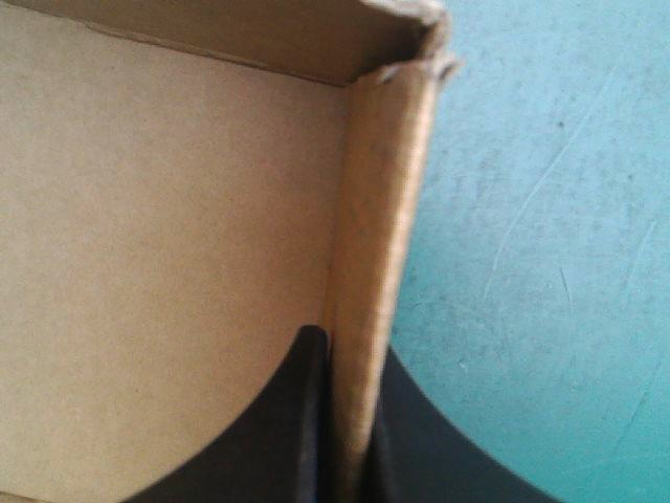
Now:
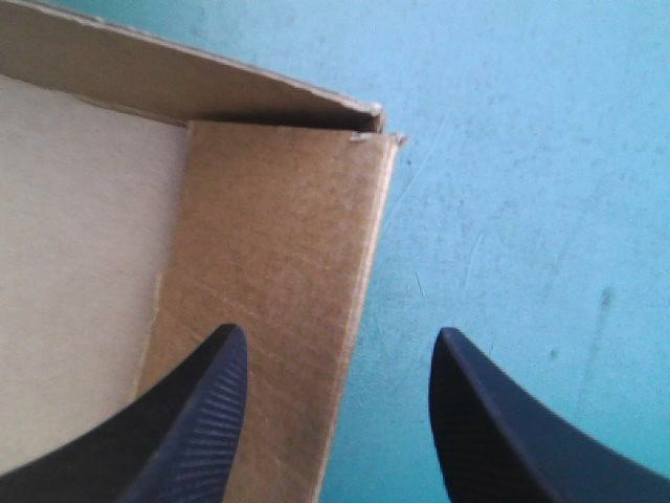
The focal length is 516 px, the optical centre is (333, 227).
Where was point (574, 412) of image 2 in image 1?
out of view
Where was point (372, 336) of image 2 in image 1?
[498, 345]
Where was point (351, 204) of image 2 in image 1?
moved
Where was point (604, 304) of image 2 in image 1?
out of view
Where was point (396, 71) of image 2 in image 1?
[551, 2]
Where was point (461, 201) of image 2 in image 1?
[629, 177]
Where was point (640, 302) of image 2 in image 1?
out of view
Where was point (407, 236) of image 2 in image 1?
[552, 221]
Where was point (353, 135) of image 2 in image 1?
moved
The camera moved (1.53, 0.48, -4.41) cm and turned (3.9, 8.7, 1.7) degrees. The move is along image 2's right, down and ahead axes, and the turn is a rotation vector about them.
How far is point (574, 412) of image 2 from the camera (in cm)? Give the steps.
In image 1: out of view, so can't triangulate
Depth by eye ≈ 26.0 cm
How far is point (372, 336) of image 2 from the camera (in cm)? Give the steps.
In image 1: (498, 345)
Lens distortion: small
With the camera's turn undone = (498, 345) rotated by (-3.9, -8.7, -1.7) degrees = (421, 374)
Shift in x = 421 − 372 = 49 px
Pixels from centre = 421 − 333 = 88 px
Depth = (focal length × move right − pixels from centre × move ahead) / shift = (516 × 1.53 − 88 × (-4.41)) / 49 = (789.48 − (-388.08)) / 49 = 1177.56 / 49 = 24.0 cm
